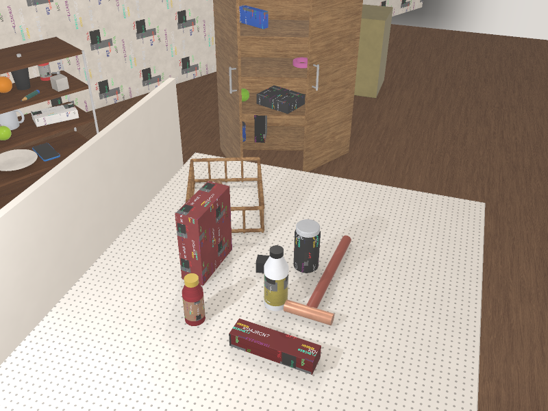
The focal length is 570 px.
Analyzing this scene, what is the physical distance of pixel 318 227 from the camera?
52.24 inches

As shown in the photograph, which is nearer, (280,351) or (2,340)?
(280,351)

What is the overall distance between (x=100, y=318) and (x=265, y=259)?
39.9 cm

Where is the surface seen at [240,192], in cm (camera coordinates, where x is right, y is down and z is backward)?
(-9.8, -3.9, -167.9)

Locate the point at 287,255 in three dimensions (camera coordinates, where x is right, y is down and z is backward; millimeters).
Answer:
(34, 127, -1437)

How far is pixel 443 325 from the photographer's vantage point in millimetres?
1245

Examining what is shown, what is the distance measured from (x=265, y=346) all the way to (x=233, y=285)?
0.24m

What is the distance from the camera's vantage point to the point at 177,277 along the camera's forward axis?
136.5cm

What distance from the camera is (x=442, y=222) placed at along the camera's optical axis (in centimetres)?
156.0

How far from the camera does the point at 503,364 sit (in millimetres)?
2017

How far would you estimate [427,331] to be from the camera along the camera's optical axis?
122.8 cm

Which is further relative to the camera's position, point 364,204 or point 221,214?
point 364,204

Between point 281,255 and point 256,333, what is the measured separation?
17.0 cm

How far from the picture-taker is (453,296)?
1.32 m

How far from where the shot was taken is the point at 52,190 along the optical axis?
1286 millimetres

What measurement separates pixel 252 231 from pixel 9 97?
1.43 m

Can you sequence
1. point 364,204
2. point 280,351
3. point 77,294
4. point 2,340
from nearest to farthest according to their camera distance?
point 280,351 → point 2,340 → point 77,294 → point 364,204

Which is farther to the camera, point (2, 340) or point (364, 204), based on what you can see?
point (364, 204)

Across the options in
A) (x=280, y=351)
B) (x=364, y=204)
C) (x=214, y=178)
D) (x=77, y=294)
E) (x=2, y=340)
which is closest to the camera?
(x=280, y=351)

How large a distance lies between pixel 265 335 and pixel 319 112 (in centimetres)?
194.6

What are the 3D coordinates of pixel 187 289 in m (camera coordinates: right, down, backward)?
(-0.181, 0.175, -1.187)

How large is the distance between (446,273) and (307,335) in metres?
0.40

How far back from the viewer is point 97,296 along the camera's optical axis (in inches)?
51.50
